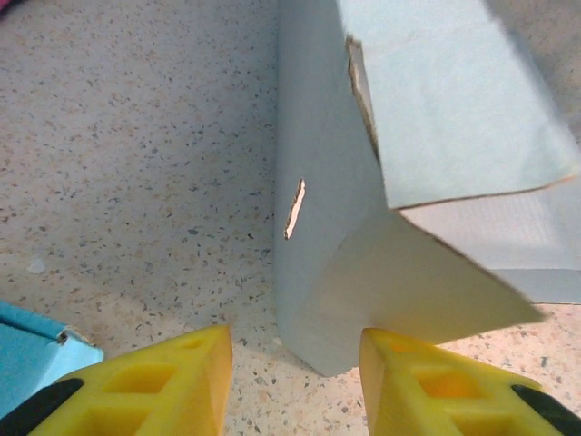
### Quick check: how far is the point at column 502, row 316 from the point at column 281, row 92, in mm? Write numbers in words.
One hundred seventy-seven millimetres.

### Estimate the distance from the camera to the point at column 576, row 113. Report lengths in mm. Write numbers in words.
Two hundred sixty-two millimetres.

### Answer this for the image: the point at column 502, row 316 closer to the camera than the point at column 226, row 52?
Yes.

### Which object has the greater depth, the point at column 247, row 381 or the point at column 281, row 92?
The point at column 281, row 92.

